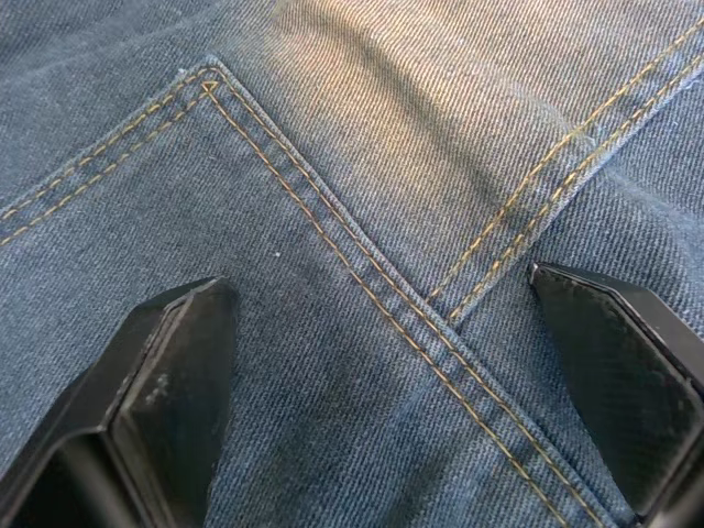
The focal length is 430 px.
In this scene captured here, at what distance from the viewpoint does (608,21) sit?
116mm

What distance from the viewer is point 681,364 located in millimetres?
60

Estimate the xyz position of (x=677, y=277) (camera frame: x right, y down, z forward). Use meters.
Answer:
(0.070, 0.004, 0.093)

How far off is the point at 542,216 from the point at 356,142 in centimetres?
4.7

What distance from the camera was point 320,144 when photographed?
10.7 centimetres

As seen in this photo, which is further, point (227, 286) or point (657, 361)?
point (227, 286)

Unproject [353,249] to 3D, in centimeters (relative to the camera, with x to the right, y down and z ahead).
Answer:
(0.0, -0.3, 9.9)

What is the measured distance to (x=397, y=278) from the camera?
0.097m

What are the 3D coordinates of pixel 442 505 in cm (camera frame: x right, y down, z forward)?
(1.7, 4.8, 8.3)

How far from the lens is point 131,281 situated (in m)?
0.100

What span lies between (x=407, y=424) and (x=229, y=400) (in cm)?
3.6

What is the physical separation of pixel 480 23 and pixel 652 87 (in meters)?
0.047

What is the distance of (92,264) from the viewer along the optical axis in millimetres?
101

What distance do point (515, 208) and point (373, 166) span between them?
0.035 m

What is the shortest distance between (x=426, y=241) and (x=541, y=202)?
28 millimetres

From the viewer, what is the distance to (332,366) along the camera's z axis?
3.65 inches

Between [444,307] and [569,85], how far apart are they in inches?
2.63

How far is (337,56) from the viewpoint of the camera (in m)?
0.115

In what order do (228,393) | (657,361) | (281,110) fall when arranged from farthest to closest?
(281,110) → (228,393) → (657,361)

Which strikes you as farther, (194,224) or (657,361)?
(194,224)

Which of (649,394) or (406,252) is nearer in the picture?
(649,394)

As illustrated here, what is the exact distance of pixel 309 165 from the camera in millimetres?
106

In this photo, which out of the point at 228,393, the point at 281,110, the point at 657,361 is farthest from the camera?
the point at 281,110
